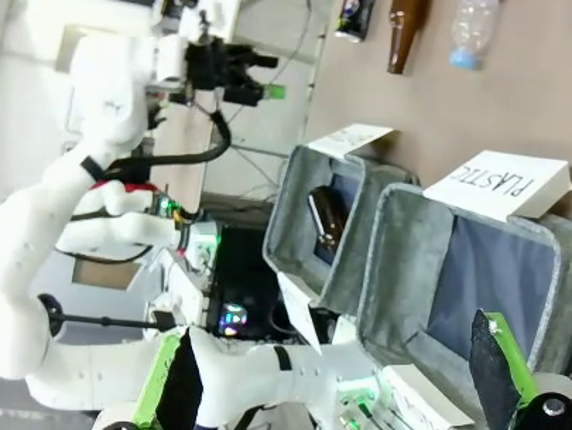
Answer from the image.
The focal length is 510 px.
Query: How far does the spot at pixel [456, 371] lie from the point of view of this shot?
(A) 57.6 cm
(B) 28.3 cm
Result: (A)
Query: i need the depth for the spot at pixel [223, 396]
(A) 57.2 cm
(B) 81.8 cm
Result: (B)
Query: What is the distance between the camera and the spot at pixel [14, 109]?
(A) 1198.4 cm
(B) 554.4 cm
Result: (B)
